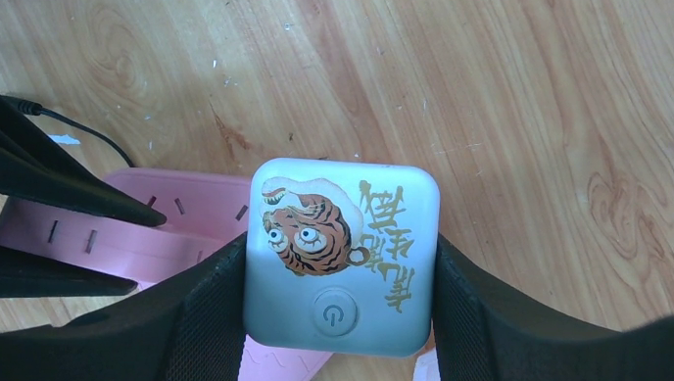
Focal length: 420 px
Find the distance between the surface at (155, 194) and the camera. Roughly is fine.
=> about 19 centimetres
Depth of the surface at (471, 291) from the viewer? Roughly is fine.
=> about 9 centimetres
Say which is more distant from the camera: the surface at (401, 280) or the surface at (64, 55).
=> the surface at (64, 55)
Measure the surface at (559, 77) to the surface at (401, 280), straight line. Roughly is fine.
=> about 13 centimetres
